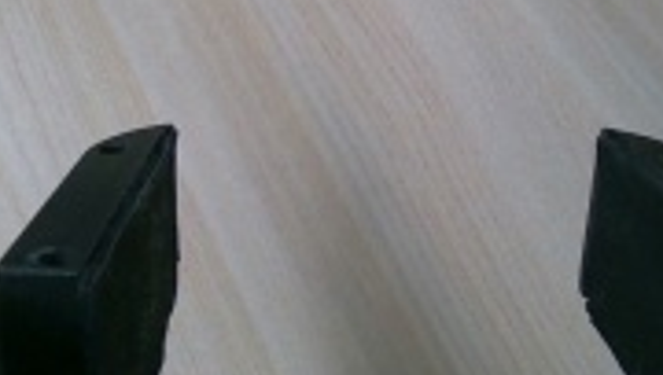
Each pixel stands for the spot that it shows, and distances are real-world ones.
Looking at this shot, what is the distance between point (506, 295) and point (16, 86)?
0.115 metres

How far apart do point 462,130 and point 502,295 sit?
3.5cm

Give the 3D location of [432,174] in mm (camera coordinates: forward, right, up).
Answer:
(167, 21, 3)

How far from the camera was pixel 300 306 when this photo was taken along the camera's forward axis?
0.163 metres

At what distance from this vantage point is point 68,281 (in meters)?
0.068

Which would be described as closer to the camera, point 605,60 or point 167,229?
point 167,229

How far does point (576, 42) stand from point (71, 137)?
0.365 feet

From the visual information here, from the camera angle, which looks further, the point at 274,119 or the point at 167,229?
the point at 274,119

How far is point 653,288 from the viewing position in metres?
0.088

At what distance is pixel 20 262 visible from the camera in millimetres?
70

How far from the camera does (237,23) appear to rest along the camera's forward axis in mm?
176

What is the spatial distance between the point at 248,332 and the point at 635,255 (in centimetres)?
9.1

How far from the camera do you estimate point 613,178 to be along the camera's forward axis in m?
0.095

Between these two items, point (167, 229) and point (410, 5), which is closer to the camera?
point (167, 229)

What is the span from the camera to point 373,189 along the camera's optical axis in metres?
0.167

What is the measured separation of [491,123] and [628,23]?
0.122ft

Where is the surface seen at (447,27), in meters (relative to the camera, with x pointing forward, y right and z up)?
(0.174, 0.025, 0.035)

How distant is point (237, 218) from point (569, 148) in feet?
0.230

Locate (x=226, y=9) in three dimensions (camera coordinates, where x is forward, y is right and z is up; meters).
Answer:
(0.177, -0.024, 0.040)

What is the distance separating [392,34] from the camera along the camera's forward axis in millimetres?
174

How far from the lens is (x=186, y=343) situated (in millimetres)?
163
